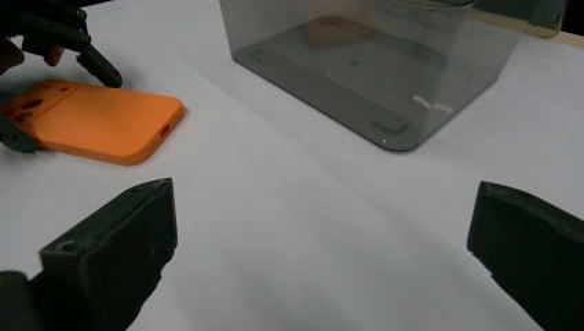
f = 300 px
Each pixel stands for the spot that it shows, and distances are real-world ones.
1. Quick check: how far is point [489, 202] from point [528, 167]? No need to be exact. Tell me briefly.
approx 0.16 metres
2. distance camera point [342, 48]
No need to be exact. Tell me briefly.
Somewhere near 0.20 metres.
3. What is the distance between the camera and point [65, 275]? No need to be exact. Tell me briefly.
0.05 metres from the camera.
4. Along the viewing direction, how far away is point [541, 167]? No need to be exact. Tell me briefly.
Depth: 0.20 metres.
5. Please tell me the depth of point [528, 167] as seen from the camera. No need to be exact. Tell me briefly.
Somewhere near 0.20 metres.
6. Length of the straight line joining point [181, 195] and point [536, 33]? No need to be exact. Tell me briefly.
About 0.40 metres apart.
